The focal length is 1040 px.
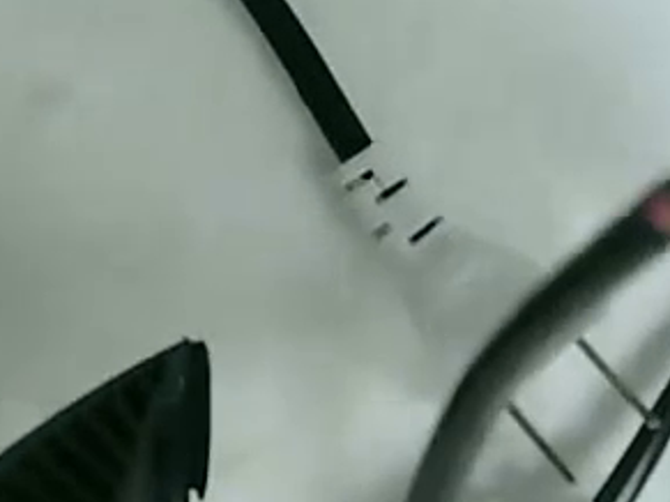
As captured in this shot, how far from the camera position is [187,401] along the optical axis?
0.397 ft

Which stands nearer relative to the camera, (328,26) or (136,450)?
(136,450)

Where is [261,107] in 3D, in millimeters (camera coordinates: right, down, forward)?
(-10, -19, 137)

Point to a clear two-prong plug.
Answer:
[459,277]

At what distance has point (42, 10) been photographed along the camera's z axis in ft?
0.425

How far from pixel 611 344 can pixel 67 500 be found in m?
0.084

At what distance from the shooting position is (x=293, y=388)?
14.0cm

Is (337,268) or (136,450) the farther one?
(337,268)

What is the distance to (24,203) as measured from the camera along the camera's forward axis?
5.11 inches

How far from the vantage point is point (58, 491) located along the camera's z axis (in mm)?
102

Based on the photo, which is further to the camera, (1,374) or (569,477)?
(569,477)

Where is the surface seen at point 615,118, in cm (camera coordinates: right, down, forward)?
(4.0, -1.9, 15.1)

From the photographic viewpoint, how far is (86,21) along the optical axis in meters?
0.131

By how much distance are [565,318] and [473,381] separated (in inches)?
0.64

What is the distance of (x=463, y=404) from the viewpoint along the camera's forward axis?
0.146 meters

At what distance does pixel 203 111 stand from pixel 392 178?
27mm

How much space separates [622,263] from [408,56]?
4.3 cm

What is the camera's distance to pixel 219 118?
136 millimetres
